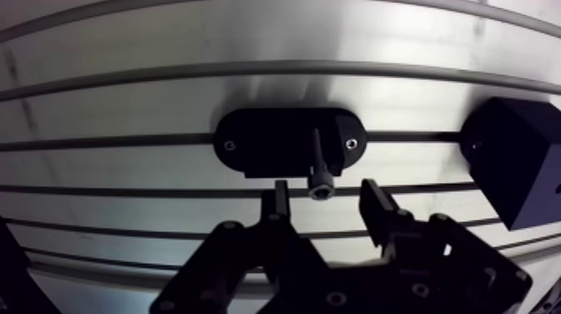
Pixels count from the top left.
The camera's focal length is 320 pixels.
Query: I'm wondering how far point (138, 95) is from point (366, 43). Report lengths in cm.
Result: 15.3 centimetres.
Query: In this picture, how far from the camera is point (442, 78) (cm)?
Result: 19.6 centimetres.
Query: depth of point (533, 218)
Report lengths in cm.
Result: 17.3 centimetres.
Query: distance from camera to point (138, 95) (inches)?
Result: 8.0 inches.
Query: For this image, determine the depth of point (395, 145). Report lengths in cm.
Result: 22.4 centimetres.
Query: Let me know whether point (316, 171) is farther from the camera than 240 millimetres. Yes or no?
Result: No.
